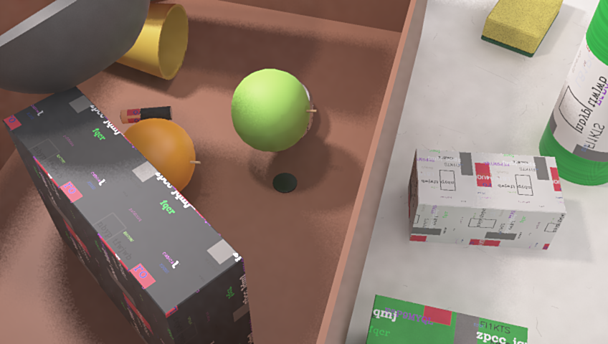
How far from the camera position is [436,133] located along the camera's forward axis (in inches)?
29.75

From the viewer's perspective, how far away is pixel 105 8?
49.4 cm

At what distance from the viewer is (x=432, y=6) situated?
0.898 m

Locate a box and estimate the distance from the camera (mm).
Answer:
[132,226], 471 mm

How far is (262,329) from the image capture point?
0.604m

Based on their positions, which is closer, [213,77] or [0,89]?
[0,89]

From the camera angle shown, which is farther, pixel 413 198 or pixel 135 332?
pixel 413 198

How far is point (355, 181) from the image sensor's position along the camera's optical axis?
70.9cm

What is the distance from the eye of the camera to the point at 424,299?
62.7 centimetres

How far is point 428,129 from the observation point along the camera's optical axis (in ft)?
2.492

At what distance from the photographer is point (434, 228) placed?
64.6cm

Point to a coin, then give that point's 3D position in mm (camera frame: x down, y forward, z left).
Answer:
(285, 183), at (12, 704, 20)

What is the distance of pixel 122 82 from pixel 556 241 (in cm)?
51.4

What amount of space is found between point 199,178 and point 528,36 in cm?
43.0

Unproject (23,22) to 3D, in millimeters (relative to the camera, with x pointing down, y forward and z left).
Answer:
(-136, 615, 256)

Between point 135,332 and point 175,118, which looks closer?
point 135,332

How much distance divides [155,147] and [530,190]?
353 mm

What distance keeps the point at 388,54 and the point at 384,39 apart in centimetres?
2.8

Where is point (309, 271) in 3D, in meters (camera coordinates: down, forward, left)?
(0.095, 0.640, -0.005)
